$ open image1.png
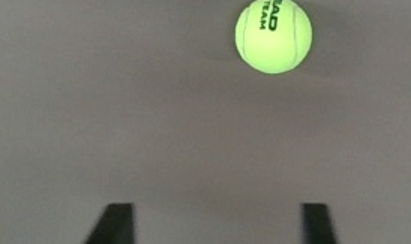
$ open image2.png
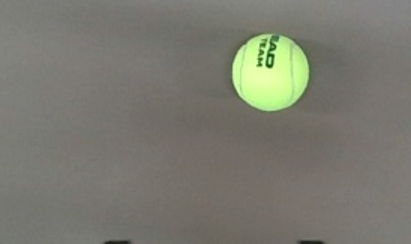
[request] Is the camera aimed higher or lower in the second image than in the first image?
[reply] higher
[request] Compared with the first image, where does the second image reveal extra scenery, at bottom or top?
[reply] top
